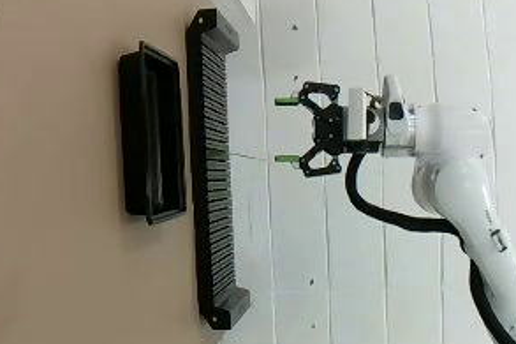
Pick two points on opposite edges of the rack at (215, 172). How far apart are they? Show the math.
Real size ≈ 47.3 cm
Opposite edges: (208, 9), (224, 330)
Size in the image = √((224 - 208)² + (330 - 9)²) = 321 px
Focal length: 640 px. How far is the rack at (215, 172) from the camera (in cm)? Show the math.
Depth = focal length · real size / size in the image = 640 · 47.3 / 321 = 94.3 cm
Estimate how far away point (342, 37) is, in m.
1.998
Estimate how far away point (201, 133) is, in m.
0.897
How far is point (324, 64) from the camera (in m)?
2.018
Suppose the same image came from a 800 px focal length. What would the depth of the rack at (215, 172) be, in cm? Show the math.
Depth = focal length · real size / size in the image = 800 · 47.3 / 321 = 117.9 cm
